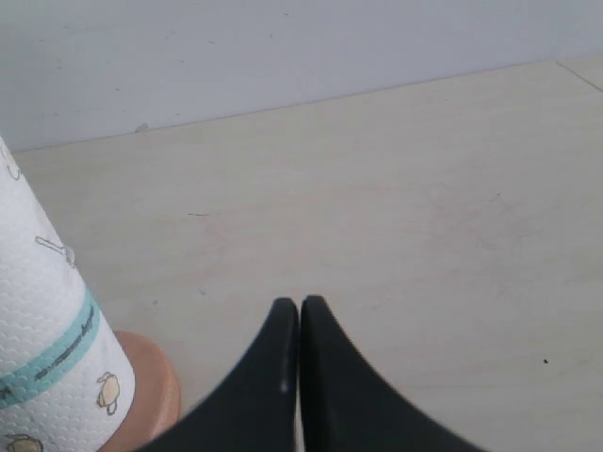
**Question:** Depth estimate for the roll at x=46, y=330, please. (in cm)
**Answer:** 19.0 centimeters.

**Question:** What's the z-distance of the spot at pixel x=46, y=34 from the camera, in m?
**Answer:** The camera is 0.602 meters from the spot at pixel x=46, y=34.

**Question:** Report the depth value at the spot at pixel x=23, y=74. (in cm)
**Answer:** The camera is 63.2 centimeters from the spot at pixel x=23, y=74.

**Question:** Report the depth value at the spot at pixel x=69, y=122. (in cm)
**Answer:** That's 67.7 centimeters.

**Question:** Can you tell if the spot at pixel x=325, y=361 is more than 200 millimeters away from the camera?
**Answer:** No.

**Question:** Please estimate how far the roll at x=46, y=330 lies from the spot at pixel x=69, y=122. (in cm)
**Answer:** About 56.5 centimeters.

